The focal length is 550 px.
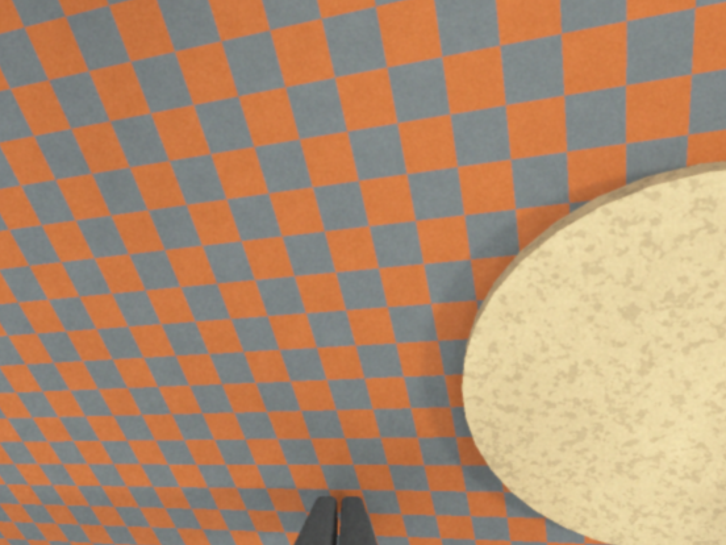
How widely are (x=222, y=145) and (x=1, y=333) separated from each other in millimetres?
79

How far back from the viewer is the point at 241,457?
0.14 metres

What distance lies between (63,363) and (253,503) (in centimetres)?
5.8

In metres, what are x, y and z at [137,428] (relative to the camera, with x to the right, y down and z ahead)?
(-0.056, 0.039, 0.139)

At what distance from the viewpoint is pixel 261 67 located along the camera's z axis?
8.9 cm

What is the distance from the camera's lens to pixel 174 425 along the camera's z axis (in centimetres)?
13.5

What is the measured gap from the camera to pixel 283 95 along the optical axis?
9.0 cm

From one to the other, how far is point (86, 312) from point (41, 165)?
0.03m

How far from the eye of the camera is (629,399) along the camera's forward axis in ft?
0.32

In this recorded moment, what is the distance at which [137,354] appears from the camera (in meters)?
0.13

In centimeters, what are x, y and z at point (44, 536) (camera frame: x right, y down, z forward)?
(-10.0, 8.3, 17.4)

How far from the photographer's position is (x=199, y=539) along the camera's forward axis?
157 millimetres

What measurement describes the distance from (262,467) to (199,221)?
0.07 meters

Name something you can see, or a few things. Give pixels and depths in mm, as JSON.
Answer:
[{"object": "coaster", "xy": [654, 363], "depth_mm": 94}]

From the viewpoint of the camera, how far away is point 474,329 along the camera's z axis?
9.9 cm
